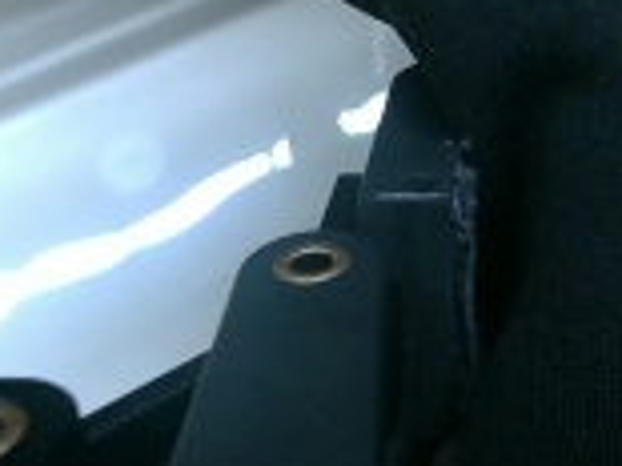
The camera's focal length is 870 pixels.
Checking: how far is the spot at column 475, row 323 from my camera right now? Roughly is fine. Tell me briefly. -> 9 cm from the camera.
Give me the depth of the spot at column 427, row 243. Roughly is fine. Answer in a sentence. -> The camera is 8 cm from the spot at column 427, row 243.
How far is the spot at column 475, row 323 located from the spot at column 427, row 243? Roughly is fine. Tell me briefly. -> Around 1 cm.
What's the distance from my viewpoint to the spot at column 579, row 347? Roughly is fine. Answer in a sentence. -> It's about 8 cm away.
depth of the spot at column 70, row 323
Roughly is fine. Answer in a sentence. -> The depth is 23 cm.
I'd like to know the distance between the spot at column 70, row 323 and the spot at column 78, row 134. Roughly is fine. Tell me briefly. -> 5 cm
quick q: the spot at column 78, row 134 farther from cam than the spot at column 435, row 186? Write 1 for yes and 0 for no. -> 1
